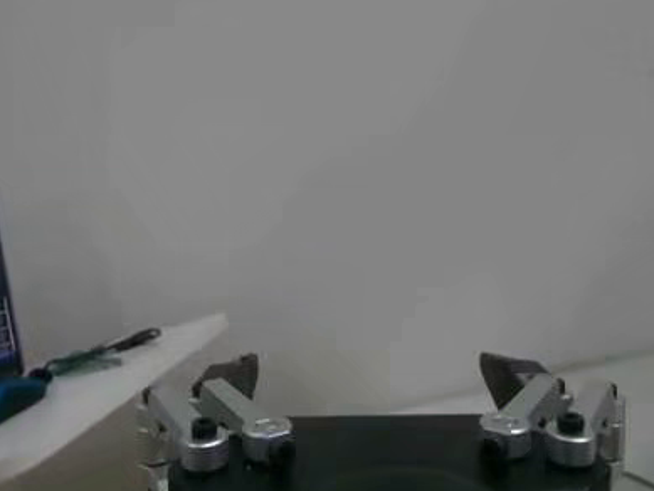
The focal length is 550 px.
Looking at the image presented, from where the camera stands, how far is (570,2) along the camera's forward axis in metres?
0.64

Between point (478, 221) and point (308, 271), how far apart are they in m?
0.24

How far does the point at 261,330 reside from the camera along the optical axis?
32.52 inches

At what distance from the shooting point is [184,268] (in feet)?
2.74

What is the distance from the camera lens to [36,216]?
0.88 metres

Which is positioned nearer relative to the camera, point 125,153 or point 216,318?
point 216,318

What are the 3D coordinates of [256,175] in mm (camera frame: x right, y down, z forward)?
(-99, -99, 781)

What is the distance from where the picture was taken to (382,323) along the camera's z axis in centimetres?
78.2

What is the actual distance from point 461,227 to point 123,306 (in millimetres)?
530

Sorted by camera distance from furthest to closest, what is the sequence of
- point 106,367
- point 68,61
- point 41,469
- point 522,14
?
point 41,469
point 68,61
point 522,14
point 106,367

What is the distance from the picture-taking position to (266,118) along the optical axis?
76.2cm

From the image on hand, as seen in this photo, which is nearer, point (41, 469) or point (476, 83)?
point (476, 83)

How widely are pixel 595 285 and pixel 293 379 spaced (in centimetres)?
44.1

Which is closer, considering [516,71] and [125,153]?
[516,71]

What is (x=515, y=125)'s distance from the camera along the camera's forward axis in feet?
2.26

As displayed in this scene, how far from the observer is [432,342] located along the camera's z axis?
0.77 meters

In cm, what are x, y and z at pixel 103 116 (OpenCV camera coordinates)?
(-33.1, -19.1, 81.9)

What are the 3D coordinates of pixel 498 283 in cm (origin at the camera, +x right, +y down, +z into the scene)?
(22.8, 5.0, 73.3)

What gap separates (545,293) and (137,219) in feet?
1.95

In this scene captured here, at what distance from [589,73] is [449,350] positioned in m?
0.40

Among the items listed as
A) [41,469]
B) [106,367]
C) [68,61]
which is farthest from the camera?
[41,469]

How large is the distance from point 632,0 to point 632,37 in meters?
0.04

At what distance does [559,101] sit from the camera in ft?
2.20
